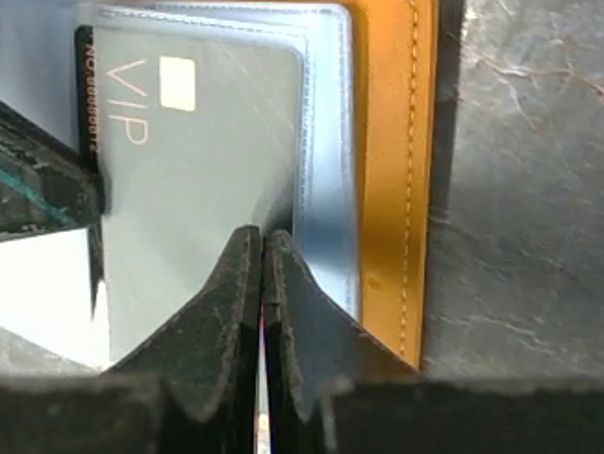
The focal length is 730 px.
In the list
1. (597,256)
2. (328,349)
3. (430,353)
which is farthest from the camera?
(430,353)

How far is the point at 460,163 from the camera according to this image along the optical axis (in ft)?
0.45

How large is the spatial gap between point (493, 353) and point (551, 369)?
0.01m

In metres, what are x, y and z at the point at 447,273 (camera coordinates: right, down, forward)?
(0.028, 0.009, 0.144)

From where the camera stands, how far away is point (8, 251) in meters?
0.21

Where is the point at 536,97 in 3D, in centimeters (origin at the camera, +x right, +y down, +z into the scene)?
(4.1, -2.3, 12.6)

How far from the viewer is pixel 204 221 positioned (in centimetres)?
16.0

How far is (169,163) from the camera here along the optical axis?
0.16 metres

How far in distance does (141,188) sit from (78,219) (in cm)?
1.7

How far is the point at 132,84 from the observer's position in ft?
0.52

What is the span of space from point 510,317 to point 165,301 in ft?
0.26

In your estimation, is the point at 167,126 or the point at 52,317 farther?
the point at 52,317

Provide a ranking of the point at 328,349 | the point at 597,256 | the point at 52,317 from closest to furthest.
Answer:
the point at 328,349
the point at 597,256
the point at 52,317

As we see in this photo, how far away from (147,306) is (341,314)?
0.288ft

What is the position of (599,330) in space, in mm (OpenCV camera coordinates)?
(52, 18, 132)

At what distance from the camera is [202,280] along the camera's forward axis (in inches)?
6.51

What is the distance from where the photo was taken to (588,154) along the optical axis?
0.12 meters

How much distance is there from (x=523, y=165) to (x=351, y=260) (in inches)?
1.51

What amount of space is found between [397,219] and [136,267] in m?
0.07

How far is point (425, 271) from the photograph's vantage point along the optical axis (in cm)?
14.6

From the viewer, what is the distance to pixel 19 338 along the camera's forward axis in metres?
0.23

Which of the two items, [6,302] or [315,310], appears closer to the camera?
[315,310]

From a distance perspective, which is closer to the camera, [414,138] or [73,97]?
[414,138]
